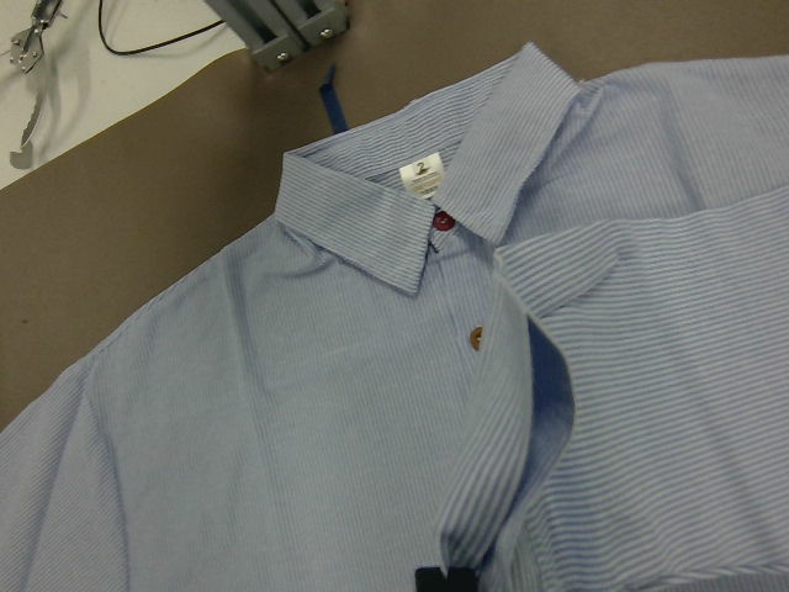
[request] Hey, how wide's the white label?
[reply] Roughly 2.5 centimeters.
